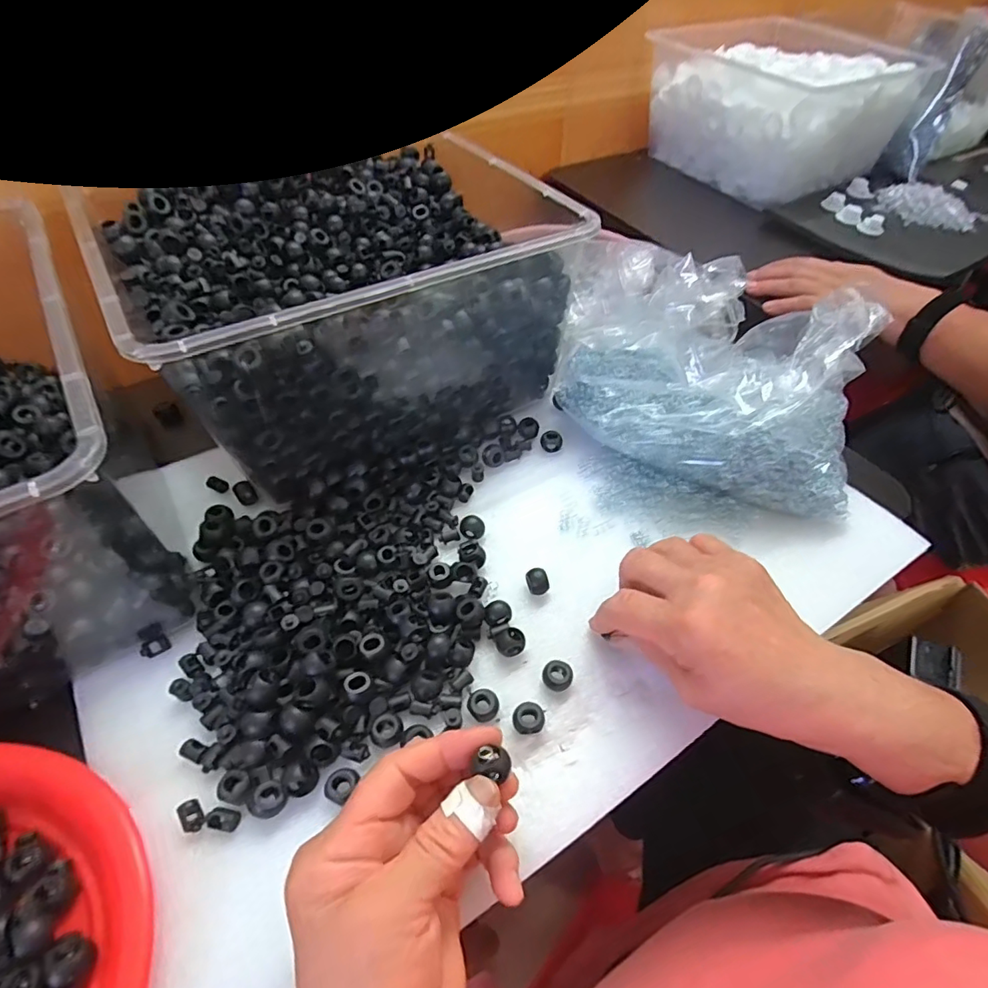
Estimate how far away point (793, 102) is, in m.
0.703
